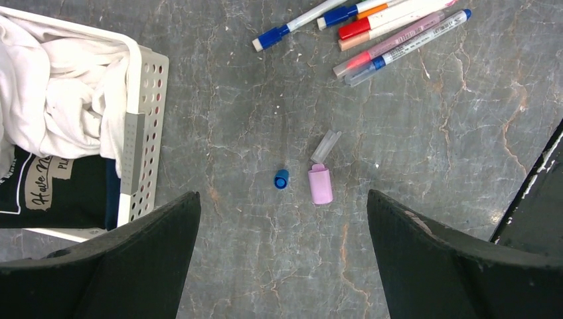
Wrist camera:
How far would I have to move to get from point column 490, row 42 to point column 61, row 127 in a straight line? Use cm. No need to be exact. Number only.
42

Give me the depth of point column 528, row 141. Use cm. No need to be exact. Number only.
31

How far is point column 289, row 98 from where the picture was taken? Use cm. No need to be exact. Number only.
32

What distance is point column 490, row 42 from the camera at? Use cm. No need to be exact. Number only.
29

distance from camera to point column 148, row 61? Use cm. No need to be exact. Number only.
28

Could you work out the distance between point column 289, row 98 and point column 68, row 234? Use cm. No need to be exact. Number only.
27

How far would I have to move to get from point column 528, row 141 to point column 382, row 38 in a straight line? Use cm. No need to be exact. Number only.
20

